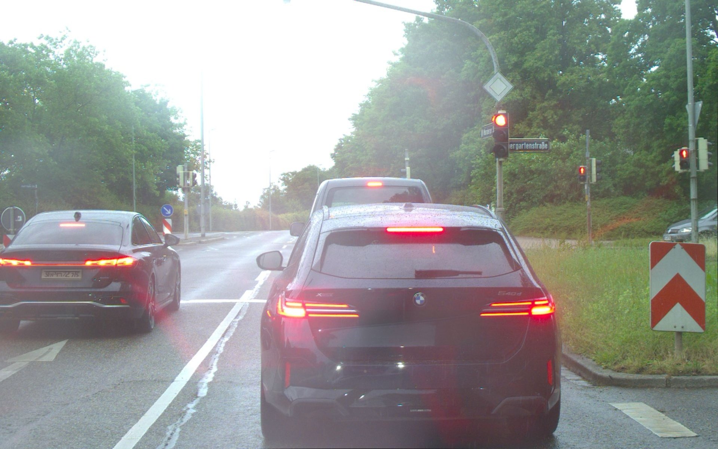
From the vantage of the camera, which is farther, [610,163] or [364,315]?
[610,163]

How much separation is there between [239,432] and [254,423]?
0.10m

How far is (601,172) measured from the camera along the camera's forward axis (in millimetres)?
52789

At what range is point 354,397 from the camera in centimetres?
731

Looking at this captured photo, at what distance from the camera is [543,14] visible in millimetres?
63465

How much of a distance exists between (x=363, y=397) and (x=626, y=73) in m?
50.8

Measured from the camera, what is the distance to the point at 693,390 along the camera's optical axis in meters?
7.19

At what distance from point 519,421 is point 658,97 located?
151 ft

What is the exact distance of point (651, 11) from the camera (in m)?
56.2

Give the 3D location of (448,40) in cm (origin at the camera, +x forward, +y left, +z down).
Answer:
(6927, -494, -965)

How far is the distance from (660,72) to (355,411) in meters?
46.8

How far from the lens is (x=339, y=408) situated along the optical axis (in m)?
7.26

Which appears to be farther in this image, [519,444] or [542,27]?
[542,27]

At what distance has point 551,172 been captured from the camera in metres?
54.8

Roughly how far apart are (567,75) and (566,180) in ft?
29.2

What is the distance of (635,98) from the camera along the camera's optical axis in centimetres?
5313

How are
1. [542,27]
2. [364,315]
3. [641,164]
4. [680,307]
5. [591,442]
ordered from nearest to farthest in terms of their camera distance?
[364,315]
[591,442]
[680,307]
[641,164]
[542,27]

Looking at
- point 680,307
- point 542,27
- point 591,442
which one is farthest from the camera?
point 542,27

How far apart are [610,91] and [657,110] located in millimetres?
9821

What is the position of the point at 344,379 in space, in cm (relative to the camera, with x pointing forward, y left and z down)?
(729, 7, 90)

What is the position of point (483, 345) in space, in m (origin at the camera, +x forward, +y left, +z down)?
(7.28, -0.72, 0.71)

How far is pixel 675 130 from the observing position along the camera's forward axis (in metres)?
51.2

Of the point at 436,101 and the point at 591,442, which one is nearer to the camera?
the point at 591,442
